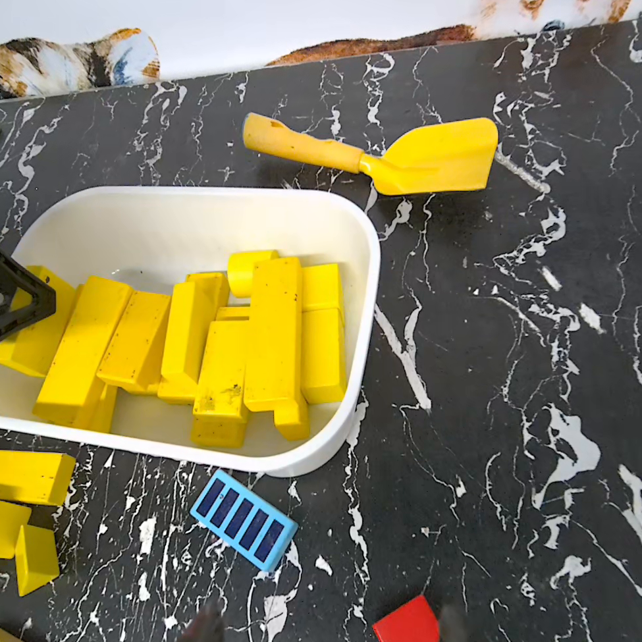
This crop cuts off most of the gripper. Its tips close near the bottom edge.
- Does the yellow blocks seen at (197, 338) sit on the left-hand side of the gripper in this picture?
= Yep.
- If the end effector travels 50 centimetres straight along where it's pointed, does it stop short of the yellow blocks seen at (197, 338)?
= Nope.
